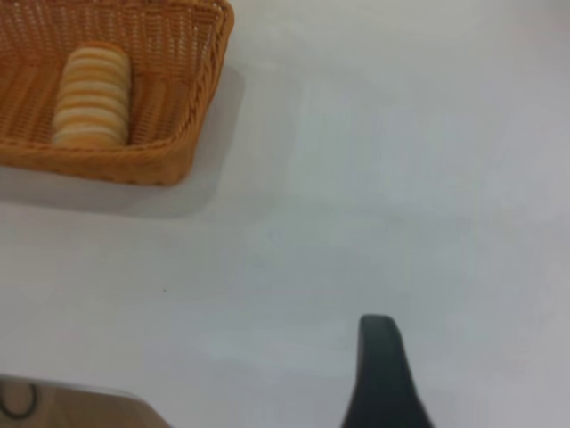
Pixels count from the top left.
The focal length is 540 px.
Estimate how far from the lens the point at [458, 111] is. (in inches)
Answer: Depth: 22.2 in.
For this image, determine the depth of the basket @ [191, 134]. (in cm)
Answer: Somewhere near 46.1 cm.
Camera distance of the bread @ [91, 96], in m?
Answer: 0.508 m, roughly.
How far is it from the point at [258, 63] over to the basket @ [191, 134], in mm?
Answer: Straight line: 178 mm.
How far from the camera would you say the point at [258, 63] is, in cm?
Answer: 60.0 cm, roughly.
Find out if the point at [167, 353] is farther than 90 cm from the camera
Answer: no
